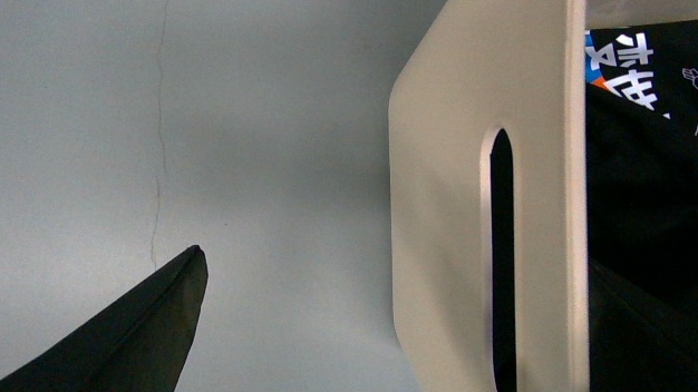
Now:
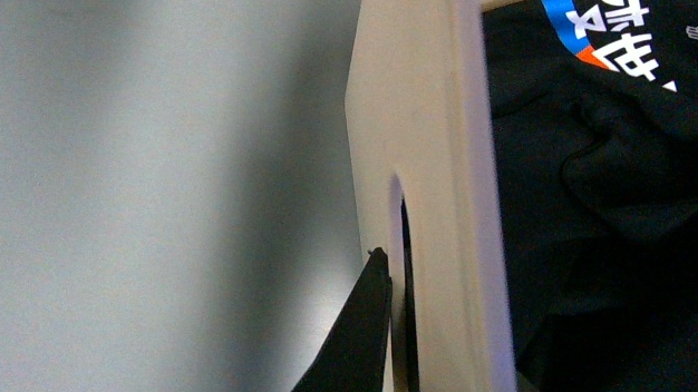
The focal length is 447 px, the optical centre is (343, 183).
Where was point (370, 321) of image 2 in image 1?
on the gripper
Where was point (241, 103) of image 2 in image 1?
[301, 48]
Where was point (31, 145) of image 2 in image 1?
[67, 78]
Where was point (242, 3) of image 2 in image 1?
out of view
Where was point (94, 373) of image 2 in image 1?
hidden
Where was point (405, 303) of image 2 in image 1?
on the gripper
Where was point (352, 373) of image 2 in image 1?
on the gripper
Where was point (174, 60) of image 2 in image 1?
out of view
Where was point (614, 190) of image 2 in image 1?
out of view
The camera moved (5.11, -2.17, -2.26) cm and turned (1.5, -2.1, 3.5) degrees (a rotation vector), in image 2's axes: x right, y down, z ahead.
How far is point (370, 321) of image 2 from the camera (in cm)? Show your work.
Same point in image 1: it moves with the camera, so can't triangulate
Estimated depth ≈ 7.4 cm
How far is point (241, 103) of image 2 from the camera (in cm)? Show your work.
Same point in image 1: (301, 48)
Lens distortion: small
Corrected for the turn = (301, 48) rotated by (-1.5, 2.1, -3.5) degrees = (310, 63)
Shift in x = 310 − 241 = 69 px
Pixels from centre = 310 − 343 = -33 px
Depth = (focal length × move right − pixels from centre × move ahead) ÷ shift = (447 × 5.11 − (-33) × (-2.26)) ÷ 69 = (2284.17 − 74.58) ÷ 69 = 2209.59 ÷ 69 = 32.0 cm
